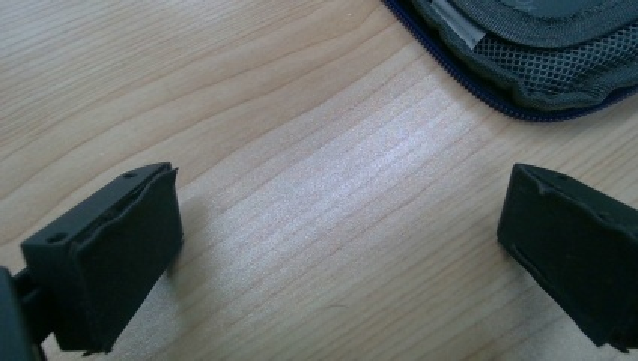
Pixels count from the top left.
Is the spot at pixel (68, 291) less than 2.8 cm out from the lens? Answer yes or no.
Answer:
no
Give the depth of the spot at pixel (562, 133) relative to the camera. Roughly is fine.
Answer:
11 cm.
What depth would a depth sensor at the camera report for the spot at pixel (163, 211)? Roughly is fine.
Answer:
Roughly 8 cm from the viewpoint.
For this image, determine the depth of the spot at pixel (387, 218). Roughly is fine.
Answer:
Approximately 10 cm.
What's the distance from my viewpoint to the spot at pixel (176, 288)? Roughly is fine.
Answer:
Estimated at 9 cm.
Distance of the spot at pixel (243, 161) from the lens? Roughly is fine.
Answer:
Roughly 11 cm from the viewpoint.
